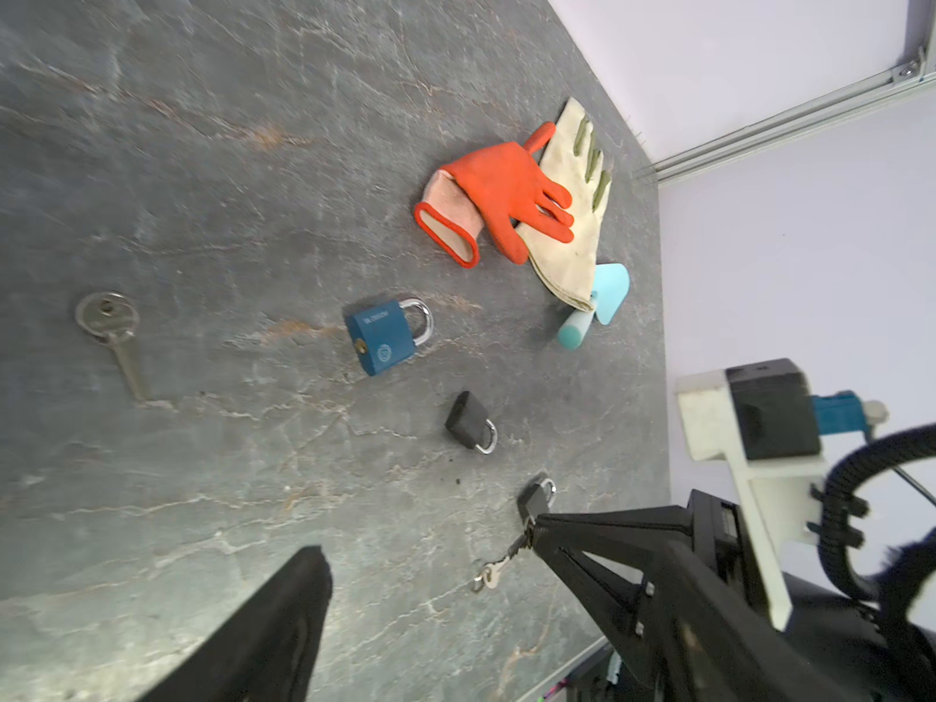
You're trying to reach the loose key seen at (109, 329). Move left or right? Answer: left
How far do the arm's fingertips sit from the blue padlock seen at (384, 340) (m)? Just the number. Answer: 0.174
Depth estimate for the loose key seen at (109, 329), please. Measure in m. Just the number. Answer: 0.163
